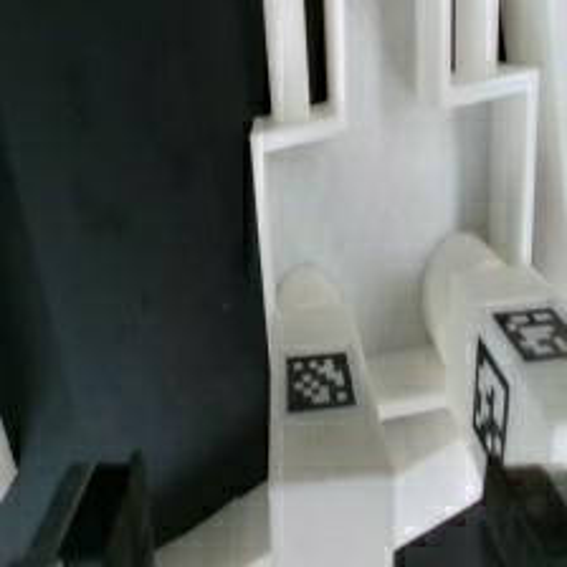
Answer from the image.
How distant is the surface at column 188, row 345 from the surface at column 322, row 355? Approx. 81 millimetres.
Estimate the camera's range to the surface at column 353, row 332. Approx. 146 millimetres.
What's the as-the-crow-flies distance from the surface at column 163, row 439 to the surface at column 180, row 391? Approx. 18 millimetres.
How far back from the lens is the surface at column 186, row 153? Approx. 175 millimetres.
